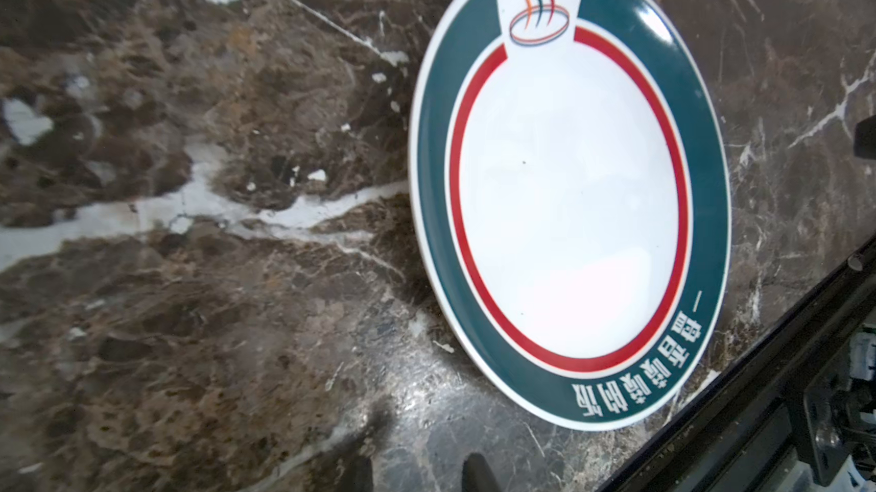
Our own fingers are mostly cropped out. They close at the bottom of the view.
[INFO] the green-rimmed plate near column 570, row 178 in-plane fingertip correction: right 2.8in, then up 2.2in
